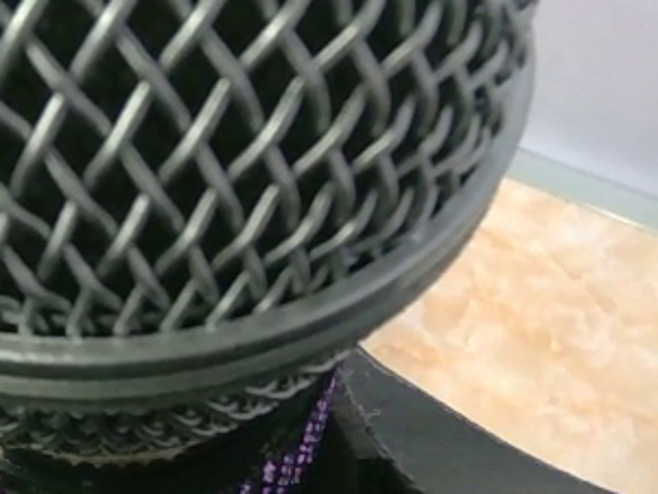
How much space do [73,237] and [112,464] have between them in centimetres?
2.9

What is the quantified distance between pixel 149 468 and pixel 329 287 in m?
0.027

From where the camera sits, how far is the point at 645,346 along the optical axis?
475 mm

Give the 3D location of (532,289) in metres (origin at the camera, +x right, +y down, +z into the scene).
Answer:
(0.097, 0.020, 0.495)

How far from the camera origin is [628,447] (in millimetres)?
445

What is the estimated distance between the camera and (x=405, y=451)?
0.087 meters

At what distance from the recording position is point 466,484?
0.079 m

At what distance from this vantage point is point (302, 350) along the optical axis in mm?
66

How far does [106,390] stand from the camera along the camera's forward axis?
6.1 cm

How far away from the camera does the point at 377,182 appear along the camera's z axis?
0.205 feet

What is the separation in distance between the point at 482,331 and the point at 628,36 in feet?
0.520

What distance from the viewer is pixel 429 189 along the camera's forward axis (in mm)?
66

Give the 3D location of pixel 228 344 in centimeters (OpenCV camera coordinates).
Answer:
(-0.7, 0.6, 6.2)

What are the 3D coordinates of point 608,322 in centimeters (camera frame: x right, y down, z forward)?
(13.0, 3.5, 48.2)

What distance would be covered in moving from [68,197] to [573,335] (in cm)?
44.5

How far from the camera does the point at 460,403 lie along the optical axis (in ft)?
1.509

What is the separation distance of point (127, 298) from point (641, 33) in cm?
45.7

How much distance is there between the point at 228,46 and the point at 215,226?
1.1 centimetres
